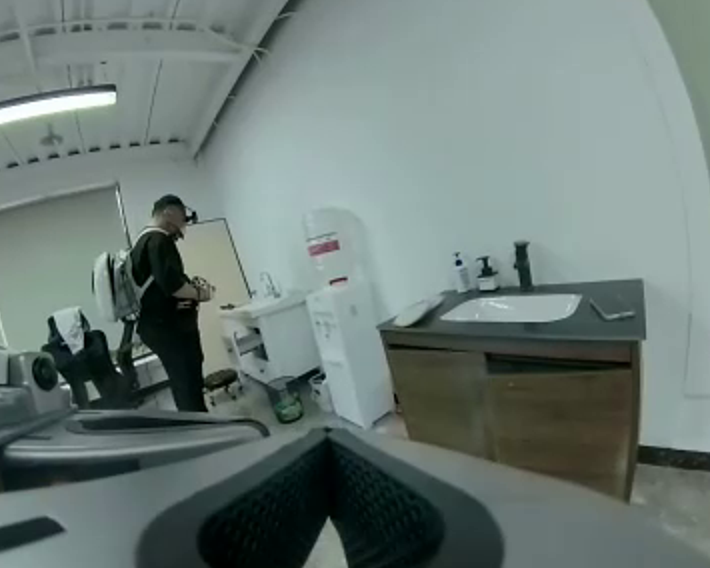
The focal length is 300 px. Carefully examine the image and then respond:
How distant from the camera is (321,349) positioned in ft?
6.26

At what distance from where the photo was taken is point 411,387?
3.537 ft

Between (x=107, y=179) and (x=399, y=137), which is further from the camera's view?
(x=107, y=179)

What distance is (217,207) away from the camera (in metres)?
3.69

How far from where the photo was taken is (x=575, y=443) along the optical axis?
0.66 metres

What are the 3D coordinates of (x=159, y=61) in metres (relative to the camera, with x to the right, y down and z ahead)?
(-1.602, -1.901, 1.908)

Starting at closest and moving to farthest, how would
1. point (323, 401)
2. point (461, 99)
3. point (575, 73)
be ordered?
1. point (575, 73)
2. point (461, 99)
3. point (323, 401)

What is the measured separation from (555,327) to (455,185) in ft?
2.57

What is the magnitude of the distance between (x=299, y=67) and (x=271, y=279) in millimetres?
1796

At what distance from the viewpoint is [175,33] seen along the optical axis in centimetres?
165.7

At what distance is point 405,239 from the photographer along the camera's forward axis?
1566 mm

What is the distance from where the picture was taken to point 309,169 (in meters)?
1.99

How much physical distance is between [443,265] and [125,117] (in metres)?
3.46

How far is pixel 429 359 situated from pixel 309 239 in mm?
1087

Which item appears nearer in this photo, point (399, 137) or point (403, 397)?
point (403, 397)

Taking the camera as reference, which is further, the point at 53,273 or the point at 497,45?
the point at 53,273

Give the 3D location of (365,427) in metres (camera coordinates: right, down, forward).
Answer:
(0.071, 0.874, 1.749)

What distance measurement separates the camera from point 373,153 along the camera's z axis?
155.8 centimetres

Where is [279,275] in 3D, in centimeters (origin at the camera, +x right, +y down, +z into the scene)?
(-70.0, -8.5, 273.1)

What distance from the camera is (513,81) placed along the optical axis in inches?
37.95

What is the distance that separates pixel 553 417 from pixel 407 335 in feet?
1.68

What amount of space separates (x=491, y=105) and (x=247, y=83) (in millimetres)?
2227

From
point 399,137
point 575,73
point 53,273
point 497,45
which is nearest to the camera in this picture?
point 575,73
